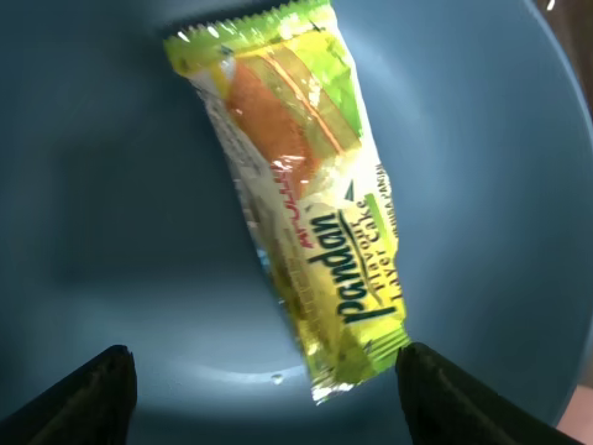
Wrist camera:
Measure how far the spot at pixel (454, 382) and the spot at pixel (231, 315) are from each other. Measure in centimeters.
8.4 centimeters.

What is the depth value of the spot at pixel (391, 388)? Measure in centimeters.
14.8 centimeters.

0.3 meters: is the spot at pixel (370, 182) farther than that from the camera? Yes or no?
No.

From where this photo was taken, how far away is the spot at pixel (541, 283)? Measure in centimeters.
13.2 centimeters.

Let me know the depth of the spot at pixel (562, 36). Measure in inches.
7.4 inches.

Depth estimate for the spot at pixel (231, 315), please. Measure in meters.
0.141 meters.

